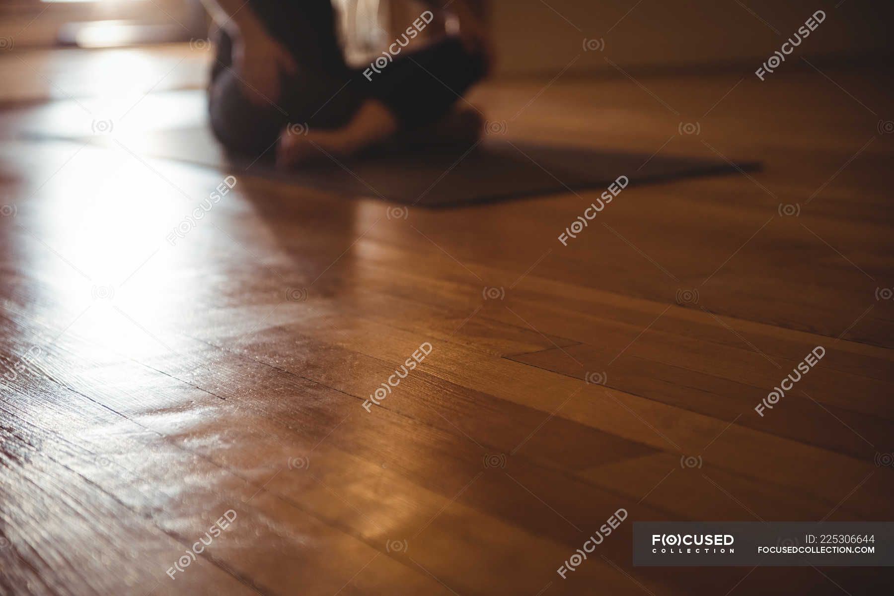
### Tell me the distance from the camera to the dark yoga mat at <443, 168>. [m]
Maybe 3.01 m.

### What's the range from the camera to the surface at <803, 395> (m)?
Close to 1.81 m.

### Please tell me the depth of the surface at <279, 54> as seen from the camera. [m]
Around 3.13 m.

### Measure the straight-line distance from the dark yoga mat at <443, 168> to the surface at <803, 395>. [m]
I get 1.34 m.

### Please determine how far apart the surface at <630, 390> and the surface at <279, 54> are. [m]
That's roughly 1.58 m.

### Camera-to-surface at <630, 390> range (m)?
1.83 m from the camera.

